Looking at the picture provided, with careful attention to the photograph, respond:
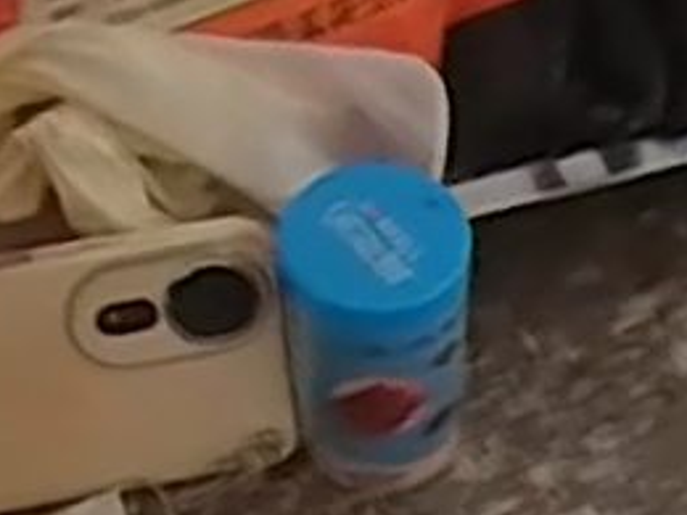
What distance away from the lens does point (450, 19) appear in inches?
21.09

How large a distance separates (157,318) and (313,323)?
47 mm

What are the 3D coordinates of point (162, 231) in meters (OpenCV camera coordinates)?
(-0.049, -0.007, 0.491)

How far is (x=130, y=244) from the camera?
1.603 feet

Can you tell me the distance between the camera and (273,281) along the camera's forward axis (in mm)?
475

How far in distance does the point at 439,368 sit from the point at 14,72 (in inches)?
5.43

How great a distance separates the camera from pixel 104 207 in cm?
48.5

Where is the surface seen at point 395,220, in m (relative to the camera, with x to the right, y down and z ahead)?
(0.013, -0.009, 0.466)

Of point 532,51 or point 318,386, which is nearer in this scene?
point 318,386

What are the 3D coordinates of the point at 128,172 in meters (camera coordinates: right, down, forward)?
(-0.058, -0.023, 0.485)

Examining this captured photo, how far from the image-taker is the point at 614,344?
0.549m

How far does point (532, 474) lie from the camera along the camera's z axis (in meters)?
0.521

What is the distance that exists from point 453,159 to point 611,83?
0.050 metres

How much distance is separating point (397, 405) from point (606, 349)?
91mm

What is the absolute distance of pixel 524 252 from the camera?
569 millimetres

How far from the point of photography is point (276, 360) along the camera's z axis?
1.644 feet

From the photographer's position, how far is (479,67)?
535mm

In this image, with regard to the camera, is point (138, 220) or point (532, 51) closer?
point (138, 220)

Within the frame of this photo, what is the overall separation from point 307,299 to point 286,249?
0.046ft

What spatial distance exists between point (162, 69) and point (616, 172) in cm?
13.5
